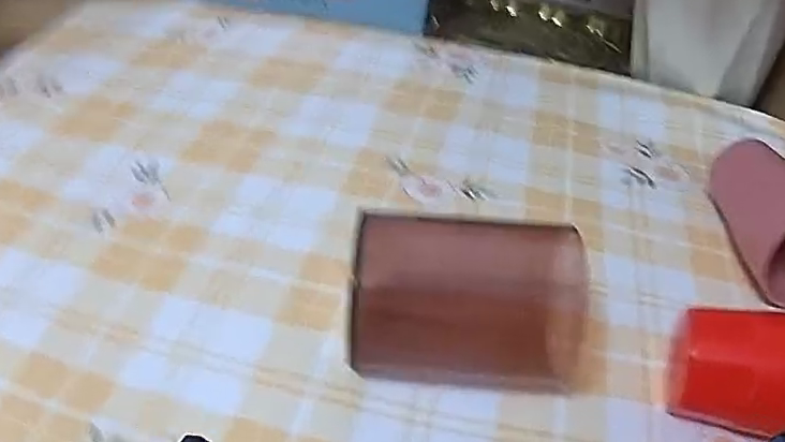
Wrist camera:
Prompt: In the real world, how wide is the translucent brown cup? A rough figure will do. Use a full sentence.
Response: To fit around the translucent brown cup, the fingers should spread 92 millimetres.

